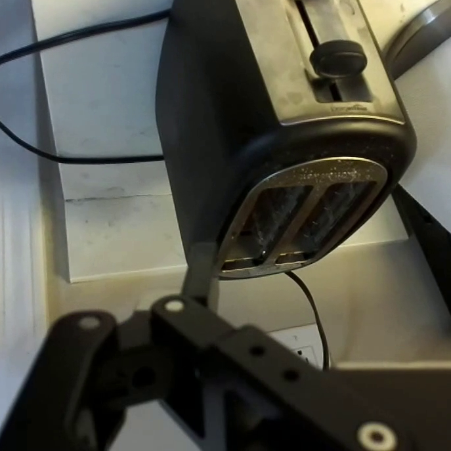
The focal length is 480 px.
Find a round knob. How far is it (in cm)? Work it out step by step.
Pixel: (338, 56)
Opposite edges: (311, 63), (365, 55)
Size in the image = √((365 - 311)² + (63 - 55)²) = 55 px
True size ≈ 3.3 cm
Depth = focal length × true size / size in the image = 480 × 3.3 / 55 = 28.8 cm
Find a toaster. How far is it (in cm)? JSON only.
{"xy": [288, 138], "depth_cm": 28.3}
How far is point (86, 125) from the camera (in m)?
0.500
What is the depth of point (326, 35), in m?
0.328
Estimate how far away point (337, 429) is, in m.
0.070
